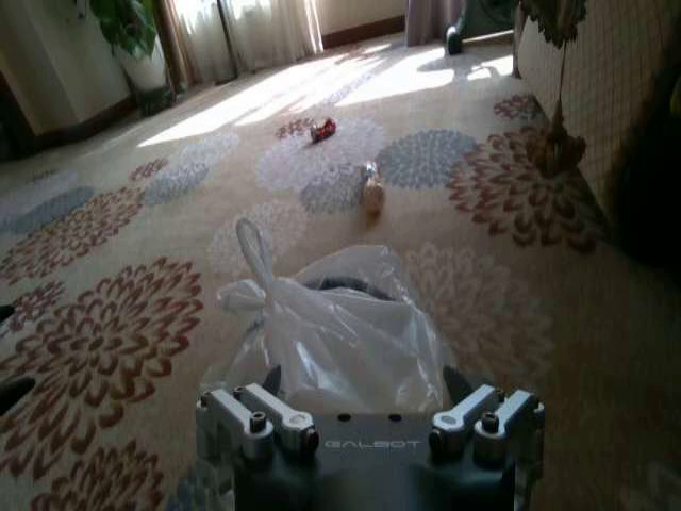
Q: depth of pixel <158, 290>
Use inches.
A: That's 39.2 inches.
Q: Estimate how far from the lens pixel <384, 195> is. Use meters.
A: 1.023 meters, roughly.
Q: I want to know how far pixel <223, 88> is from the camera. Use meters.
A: Depth: 2.857 meters.
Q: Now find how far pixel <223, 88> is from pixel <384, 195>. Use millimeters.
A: Looks like 2345 millimeters.
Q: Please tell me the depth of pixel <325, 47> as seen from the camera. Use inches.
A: The camera is 121.2 inches from pixel <325, 47>.
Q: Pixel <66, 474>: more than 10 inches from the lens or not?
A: Yes.
